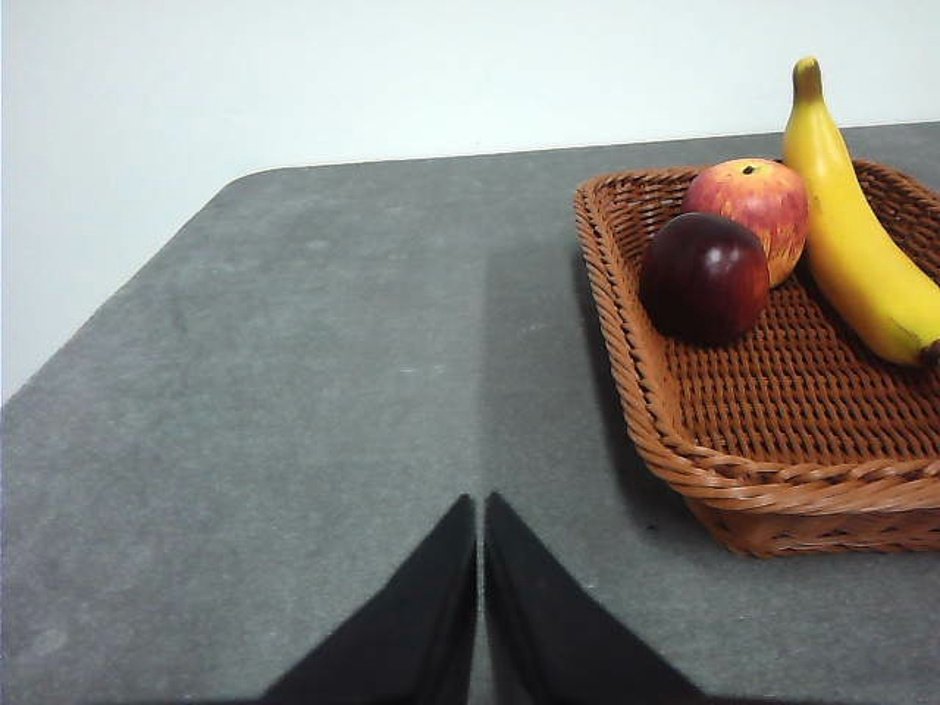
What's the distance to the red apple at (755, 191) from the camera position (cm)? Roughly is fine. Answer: Depth: 36 centimetres.
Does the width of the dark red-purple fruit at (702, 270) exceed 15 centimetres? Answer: nope
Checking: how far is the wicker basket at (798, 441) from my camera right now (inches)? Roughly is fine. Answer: It's about 11 inches away.
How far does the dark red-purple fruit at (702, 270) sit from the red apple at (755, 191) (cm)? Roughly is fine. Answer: The distance is about 7 centimetres.
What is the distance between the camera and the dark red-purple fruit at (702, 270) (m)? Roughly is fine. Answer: The camera is 0.32 metres from the dark red-purple fruit at (702, 270).
